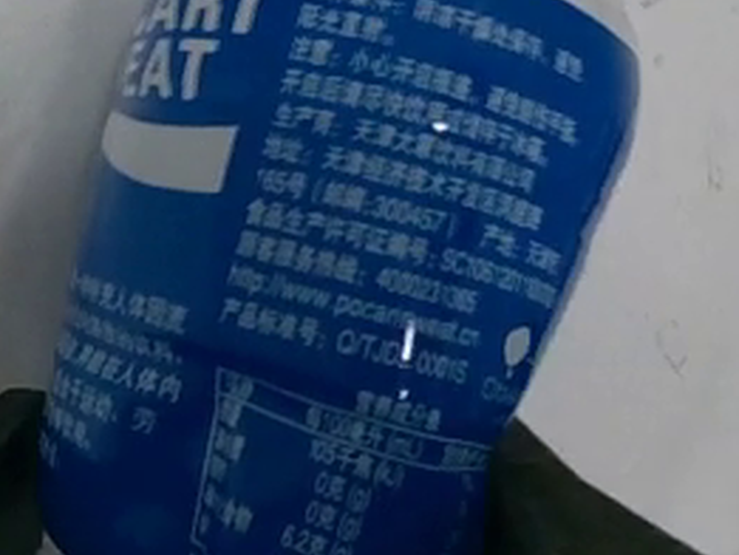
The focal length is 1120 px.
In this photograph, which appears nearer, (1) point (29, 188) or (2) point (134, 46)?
(2) point (134, 46)

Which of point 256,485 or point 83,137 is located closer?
point 256,485

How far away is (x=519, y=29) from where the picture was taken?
10.7 centimetres

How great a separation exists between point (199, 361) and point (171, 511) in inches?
0.60

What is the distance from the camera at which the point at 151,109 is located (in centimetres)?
11.2

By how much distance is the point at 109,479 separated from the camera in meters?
0.111

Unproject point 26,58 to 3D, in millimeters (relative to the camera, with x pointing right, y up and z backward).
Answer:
(-45, 29, -143)

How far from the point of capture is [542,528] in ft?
0.316

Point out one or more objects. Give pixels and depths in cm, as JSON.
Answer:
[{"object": "blue-labelled bottle", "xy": [346, 250], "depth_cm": 10.4}]

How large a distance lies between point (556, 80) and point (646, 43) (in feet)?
0.311

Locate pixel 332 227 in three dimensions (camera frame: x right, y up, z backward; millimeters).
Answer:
(-4, 5, -104)

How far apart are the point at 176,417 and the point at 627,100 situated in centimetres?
5.7

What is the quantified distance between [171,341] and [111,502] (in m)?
0.018

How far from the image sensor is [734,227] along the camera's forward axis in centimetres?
21.7

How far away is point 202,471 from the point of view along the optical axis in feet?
0.351

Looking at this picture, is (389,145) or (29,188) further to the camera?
(29,188)

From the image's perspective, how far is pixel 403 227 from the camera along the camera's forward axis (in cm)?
10.5

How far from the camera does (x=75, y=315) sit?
0.119m
